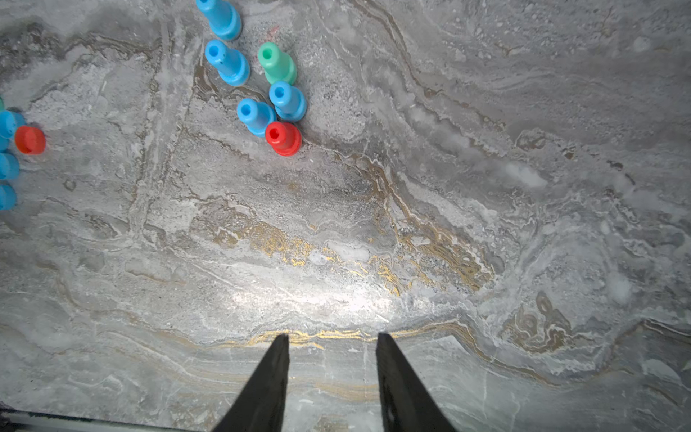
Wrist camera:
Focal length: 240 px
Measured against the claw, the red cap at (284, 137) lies left.
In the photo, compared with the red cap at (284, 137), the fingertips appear lower.
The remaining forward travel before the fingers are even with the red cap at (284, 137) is 12.5 cm.
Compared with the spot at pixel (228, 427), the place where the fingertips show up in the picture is higher.
